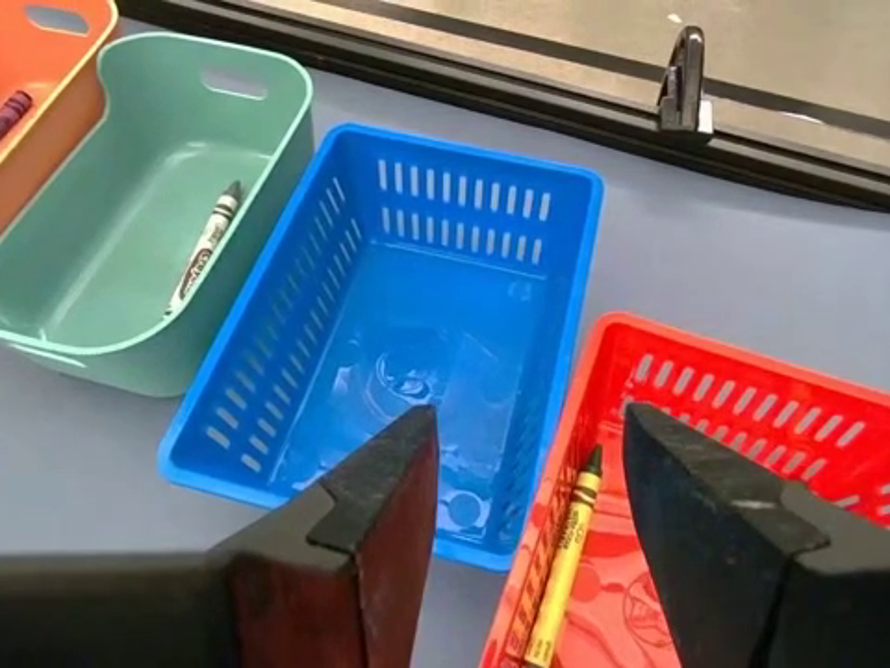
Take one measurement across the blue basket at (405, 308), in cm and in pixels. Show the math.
Real size ≈ 11.2 cm
Edge pixels: (243, 288), (567, 378)
Size in pixels = √((567 − 243)² + (378 − 288)²) = 336 px
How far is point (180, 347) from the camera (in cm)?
20.7
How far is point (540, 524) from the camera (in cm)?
17.0
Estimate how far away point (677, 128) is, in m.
0.296
